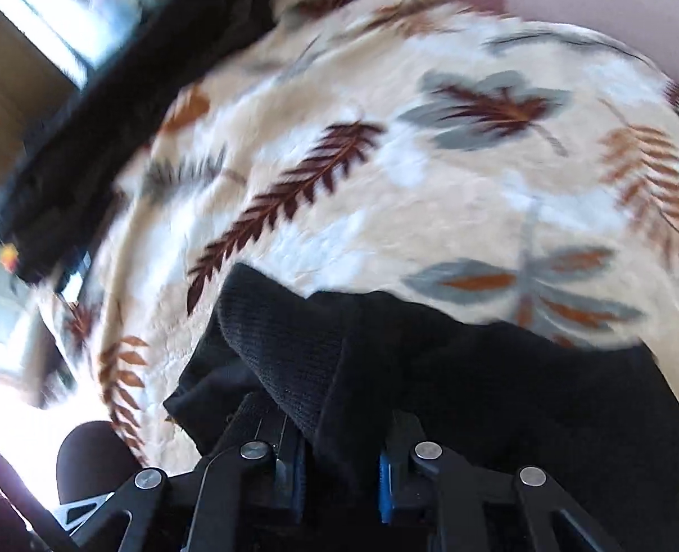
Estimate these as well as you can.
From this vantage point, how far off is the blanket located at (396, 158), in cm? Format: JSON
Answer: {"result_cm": 26.0}
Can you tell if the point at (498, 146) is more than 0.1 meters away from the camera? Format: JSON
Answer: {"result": true}
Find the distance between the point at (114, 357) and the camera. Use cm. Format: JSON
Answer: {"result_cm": 26.0}
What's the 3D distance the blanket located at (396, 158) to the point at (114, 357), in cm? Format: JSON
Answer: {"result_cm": 29.7}
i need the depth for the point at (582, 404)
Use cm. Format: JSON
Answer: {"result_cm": 13.3}
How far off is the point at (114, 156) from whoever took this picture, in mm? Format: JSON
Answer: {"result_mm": 383}
